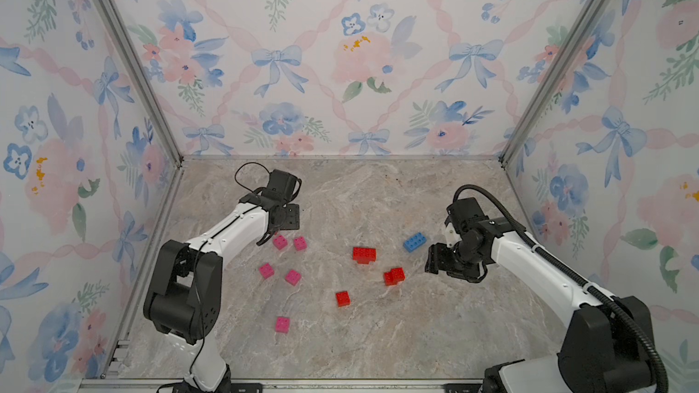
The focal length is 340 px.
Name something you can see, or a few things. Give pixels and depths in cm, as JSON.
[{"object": "red 2x4 lego brick", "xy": [361, 255], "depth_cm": 95.1}, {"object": "blue 2x4 lego brick", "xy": [414, 242], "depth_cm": 99.3}]
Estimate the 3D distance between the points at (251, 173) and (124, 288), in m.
0.506
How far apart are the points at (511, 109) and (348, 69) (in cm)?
55.1
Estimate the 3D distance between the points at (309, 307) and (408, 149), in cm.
67.4
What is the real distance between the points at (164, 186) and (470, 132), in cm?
107.9
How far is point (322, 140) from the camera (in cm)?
121.2
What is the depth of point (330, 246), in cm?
101.0
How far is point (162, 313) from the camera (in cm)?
49.5
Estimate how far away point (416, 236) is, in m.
1.012
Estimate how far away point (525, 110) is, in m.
1.110
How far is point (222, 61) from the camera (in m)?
0.988
